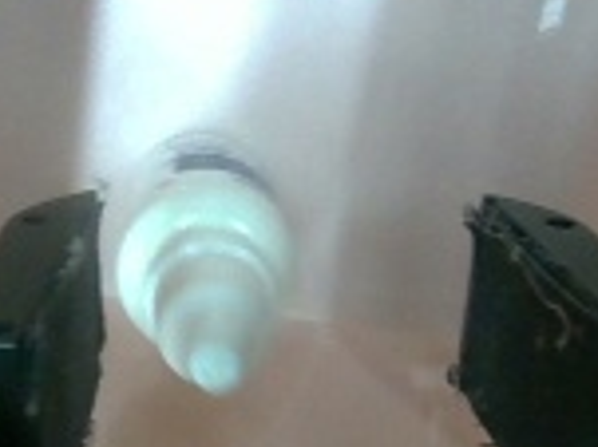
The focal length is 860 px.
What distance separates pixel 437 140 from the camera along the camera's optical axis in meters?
0.194

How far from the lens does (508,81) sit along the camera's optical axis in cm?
19.2

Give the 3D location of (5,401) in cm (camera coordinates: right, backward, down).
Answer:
(-2.5, -7.2, 1.5)

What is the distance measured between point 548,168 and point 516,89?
0.79 inches

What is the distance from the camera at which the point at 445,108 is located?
0.629ft

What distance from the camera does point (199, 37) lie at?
0.180 m

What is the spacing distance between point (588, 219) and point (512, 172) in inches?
0.84

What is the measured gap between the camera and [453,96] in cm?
19.1

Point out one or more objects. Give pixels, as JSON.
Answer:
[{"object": "small white bottle", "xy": [203, 270]}]

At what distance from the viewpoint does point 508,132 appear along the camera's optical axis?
19.5cm

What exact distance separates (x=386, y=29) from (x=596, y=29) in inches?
1.75

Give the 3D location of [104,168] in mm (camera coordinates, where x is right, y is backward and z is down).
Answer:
(-43, -186, -12)

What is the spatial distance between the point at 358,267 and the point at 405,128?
34 mm

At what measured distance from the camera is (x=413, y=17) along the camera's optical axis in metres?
0.185

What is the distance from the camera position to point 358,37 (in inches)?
7.26
